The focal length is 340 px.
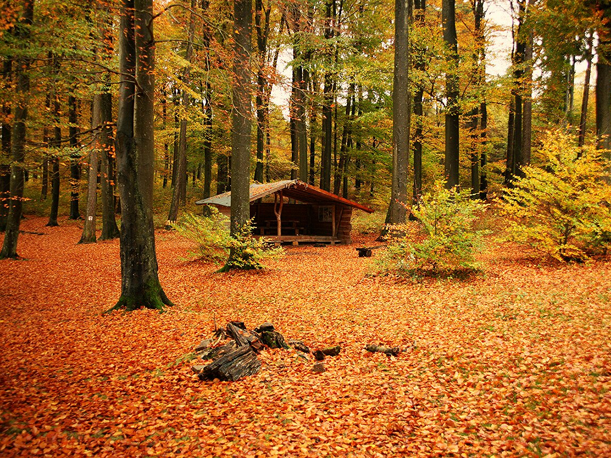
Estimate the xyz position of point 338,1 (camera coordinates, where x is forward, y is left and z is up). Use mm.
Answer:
(19506, -1885, 13021)

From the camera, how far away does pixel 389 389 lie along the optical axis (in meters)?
3.77

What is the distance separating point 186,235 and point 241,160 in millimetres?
3518

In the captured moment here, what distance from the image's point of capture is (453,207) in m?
7.77

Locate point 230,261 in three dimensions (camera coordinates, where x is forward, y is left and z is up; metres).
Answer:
(9.79, 2.14, -0.94)

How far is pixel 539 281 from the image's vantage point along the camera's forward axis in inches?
267

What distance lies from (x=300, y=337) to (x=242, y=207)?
5245 millimetres

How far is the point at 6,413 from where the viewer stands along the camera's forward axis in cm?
302

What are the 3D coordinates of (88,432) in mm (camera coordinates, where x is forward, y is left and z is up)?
(2937, 1858, -1749)

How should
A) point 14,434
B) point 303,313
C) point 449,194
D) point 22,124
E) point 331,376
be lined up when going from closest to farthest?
point 14,434
point 331,376
point 303,313
point 449,194
point 22,124

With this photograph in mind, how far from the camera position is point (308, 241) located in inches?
651

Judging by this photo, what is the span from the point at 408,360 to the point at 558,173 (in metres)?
6.56

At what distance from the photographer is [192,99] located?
21.1 m

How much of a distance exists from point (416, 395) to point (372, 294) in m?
3.83

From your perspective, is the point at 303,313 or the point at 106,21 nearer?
the point at 303,313

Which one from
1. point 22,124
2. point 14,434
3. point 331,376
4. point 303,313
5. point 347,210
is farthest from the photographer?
point 347,210

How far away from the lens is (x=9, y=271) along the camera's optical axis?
9.57m

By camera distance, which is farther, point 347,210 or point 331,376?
point 347,210

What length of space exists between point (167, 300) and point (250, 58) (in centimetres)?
556

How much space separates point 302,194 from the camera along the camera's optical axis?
1642 centimetres

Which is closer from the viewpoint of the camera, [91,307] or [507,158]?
[91,307]

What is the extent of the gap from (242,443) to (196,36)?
667 centimetres

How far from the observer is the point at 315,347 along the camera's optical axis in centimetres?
495
